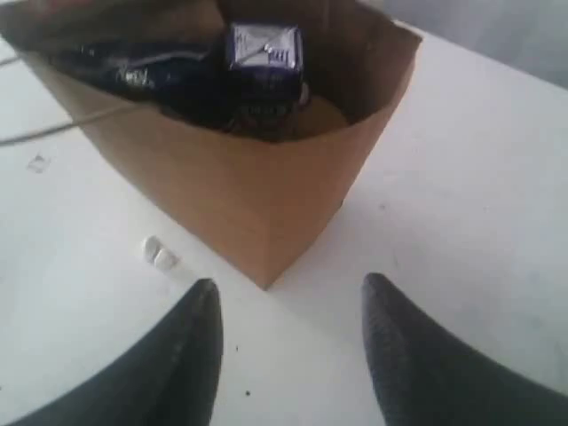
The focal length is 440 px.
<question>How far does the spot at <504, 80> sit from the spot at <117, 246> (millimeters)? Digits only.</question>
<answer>564</answer>
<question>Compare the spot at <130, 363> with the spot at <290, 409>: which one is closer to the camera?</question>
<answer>spot at <130, 363></answer>
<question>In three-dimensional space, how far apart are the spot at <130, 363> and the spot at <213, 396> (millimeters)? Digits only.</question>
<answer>23</answer>
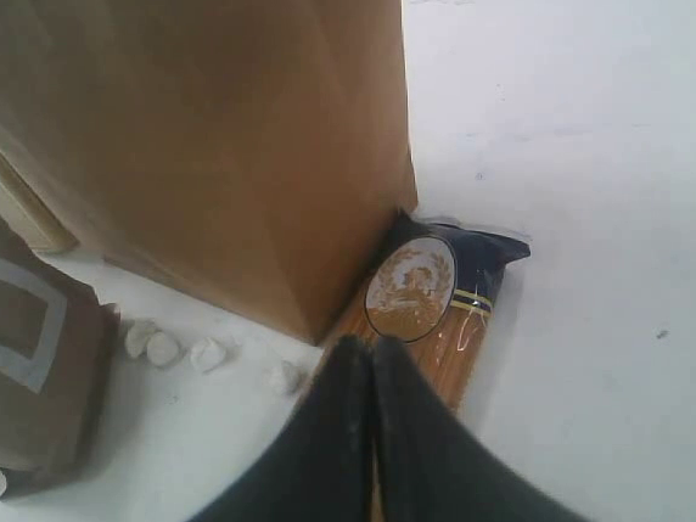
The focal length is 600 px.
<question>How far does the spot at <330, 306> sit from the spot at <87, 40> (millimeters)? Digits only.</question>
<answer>198</answer>
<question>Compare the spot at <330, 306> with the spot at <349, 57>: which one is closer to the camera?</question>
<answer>spot at <349, 57></answer>
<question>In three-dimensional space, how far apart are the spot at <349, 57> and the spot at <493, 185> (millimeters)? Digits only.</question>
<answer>202</answer>
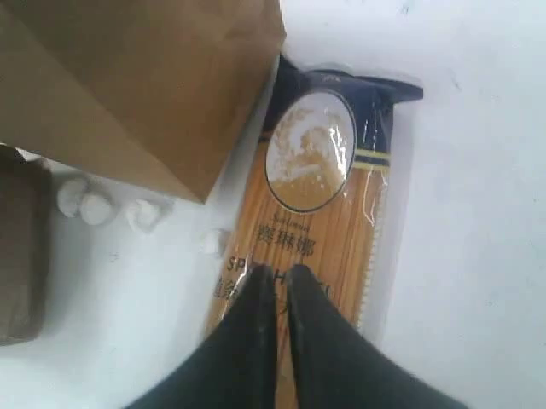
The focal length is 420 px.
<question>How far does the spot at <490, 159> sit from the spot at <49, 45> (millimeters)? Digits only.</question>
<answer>243</answer>
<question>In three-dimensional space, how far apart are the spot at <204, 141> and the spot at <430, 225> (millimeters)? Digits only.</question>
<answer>145</answer>
